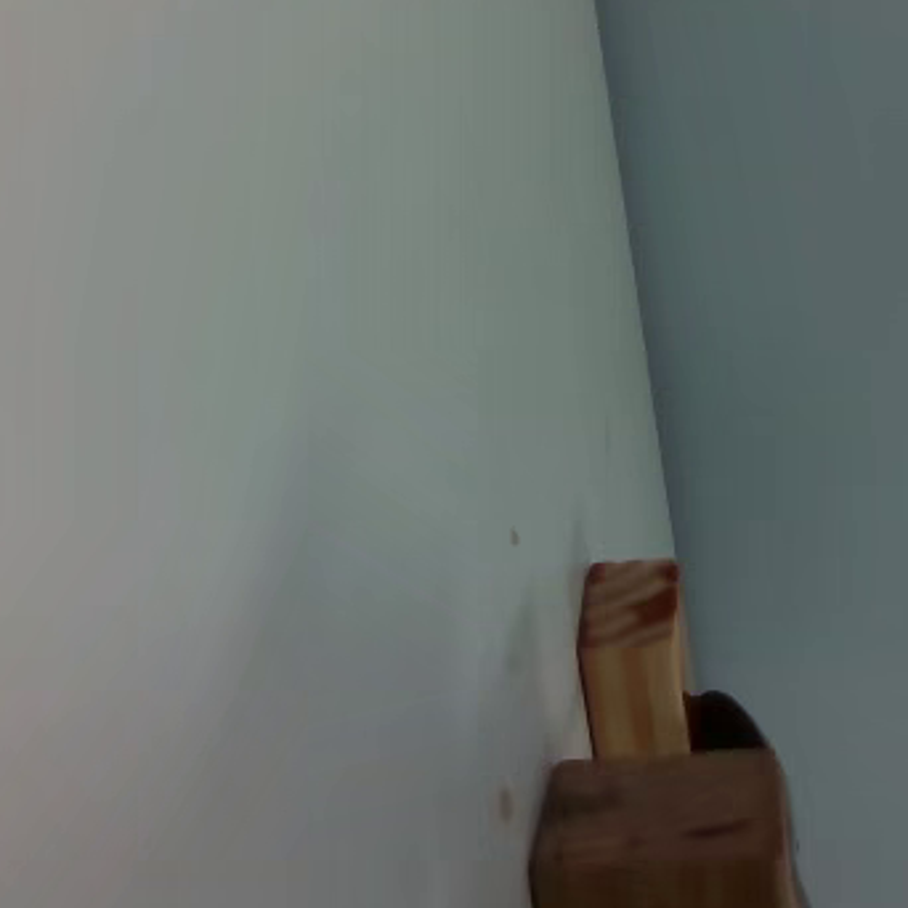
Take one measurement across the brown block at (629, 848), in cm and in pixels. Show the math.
Actual size: about 3.1 cm
Opposite edges: (534, 848), (787, 848)
Size in pixels = 787 - 534 = 253 px
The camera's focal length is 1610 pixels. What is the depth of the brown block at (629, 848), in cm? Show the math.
Distance from the camera = focal length * actual size / size in pixels = 1610 * 3.1 / 253 = 19.7 cm
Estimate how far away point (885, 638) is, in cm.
51.7
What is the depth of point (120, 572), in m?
0.090
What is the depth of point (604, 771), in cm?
22.2
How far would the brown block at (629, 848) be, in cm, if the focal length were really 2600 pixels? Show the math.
Distance from the camera = focal length * actual size / size in pixels = 2600 * 3.1 / 253 = 31.9 cm
